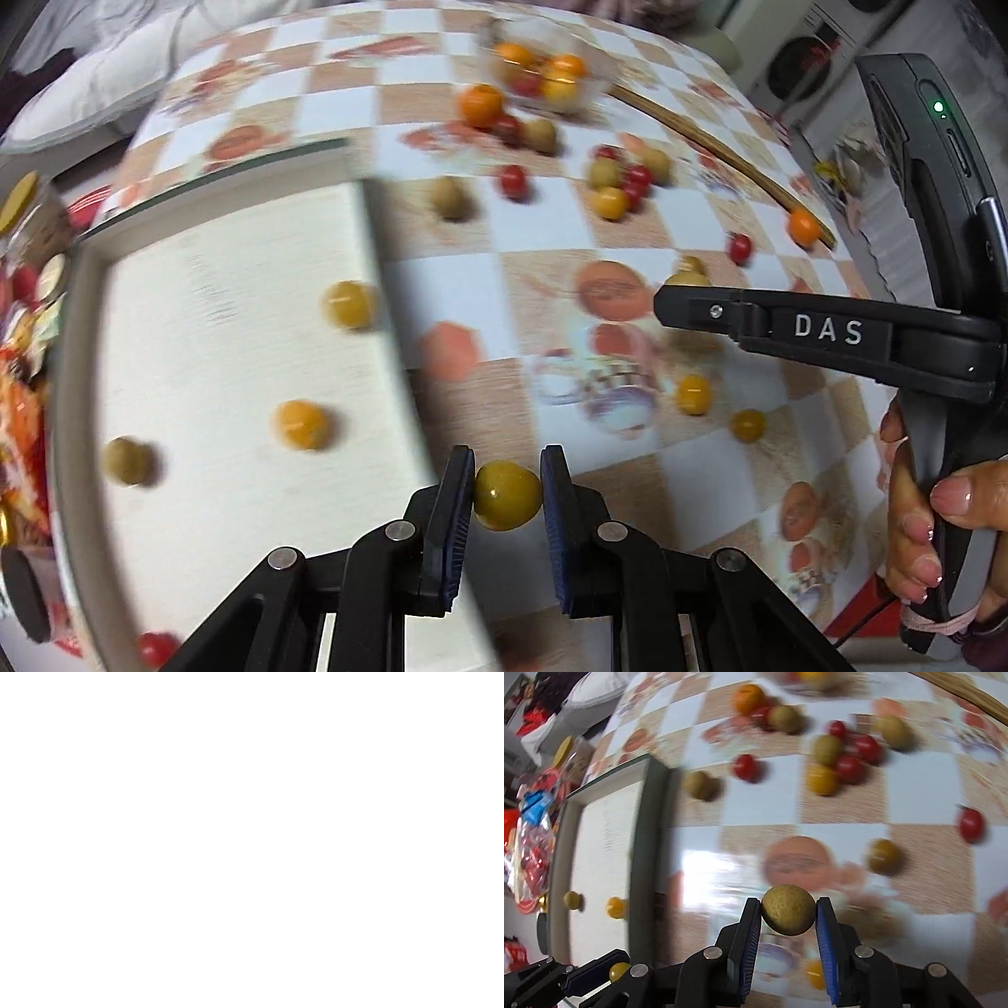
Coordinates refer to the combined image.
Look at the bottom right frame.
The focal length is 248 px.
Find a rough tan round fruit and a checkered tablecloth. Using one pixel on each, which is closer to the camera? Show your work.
Rough tan round fruit: at (789, 910), depth ≈ 11.3 cm
Checkered tablecloth: at (934, 795), depth ≈ 16.0 cm
Comparison: 11.3 < 16.0
Answer: rough tan round fruit
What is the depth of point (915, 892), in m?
0.147
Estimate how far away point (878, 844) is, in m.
0.146
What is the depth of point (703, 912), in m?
0.185
